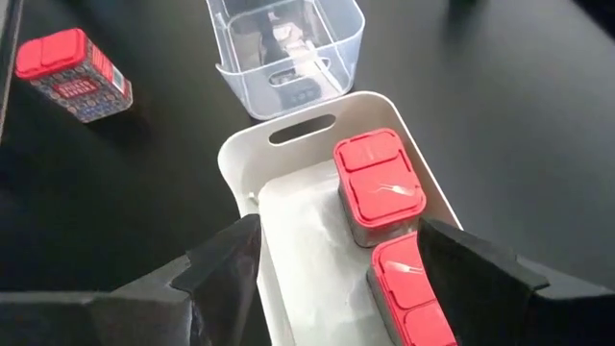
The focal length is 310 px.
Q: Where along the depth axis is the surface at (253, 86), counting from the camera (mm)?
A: 280
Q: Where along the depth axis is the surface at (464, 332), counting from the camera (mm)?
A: 79
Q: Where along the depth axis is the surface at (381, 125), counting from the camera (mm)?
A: 249
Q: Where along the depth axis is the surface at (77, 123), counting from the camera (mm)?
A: 368
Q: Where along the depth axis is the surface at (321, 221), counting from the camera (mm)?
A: 280
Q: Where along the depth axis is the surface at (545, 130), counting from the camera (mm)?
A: 296
